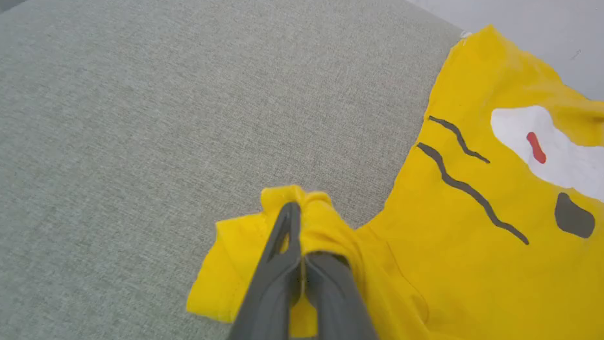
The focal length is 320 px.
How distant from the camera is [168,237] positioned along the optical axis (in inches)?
5.76

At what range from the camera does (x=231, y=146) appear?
17.6 cm

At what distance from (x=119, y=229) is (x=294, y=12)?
0.715 feet

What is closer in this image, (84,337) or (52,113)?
(84,337)

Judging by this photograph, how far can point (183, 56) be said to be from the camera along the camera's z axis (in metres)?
0.209

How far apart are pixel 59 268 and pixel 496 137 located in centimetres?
25.8

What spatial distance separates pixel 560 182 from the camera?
0.676 ft

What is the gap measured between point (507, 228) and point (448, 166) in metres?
0.048

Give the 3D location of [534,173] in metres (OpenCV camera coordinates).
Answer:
(0.154, 0.003, 0.205)

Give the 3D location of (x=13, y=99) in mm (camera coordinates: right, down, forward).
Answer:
(-153, -38, 169)

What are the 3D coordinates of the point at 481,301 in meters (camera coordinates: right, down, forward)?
(0.088, 0.065, 0.153)

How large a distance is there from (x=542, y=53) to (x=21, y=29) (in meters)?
0.647

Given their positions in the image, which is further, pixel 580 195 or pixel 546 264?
pixel 580 195

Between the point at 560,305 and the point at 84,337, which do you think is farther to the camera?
the point at 560,305

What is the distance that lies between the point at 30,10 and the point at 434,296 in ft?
1.019

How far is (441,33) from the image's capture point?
33.0cm

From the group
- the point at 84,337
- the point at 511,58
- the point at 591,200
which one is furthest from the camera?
the point at 511,58

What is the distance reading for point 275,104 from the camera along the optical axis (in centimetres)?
19.8

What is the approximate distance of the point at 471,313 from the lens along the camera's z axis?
14.9 centimetres

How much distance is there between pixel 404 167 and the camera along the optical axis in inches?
7.32

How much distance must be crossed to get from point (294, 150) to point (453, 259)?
0.333ft

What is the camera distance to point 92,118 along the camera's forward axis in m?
0.170

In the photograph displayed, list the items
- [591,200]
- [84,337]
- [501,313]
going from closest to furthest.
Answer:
[84,337]
[501,313]
[591,200]
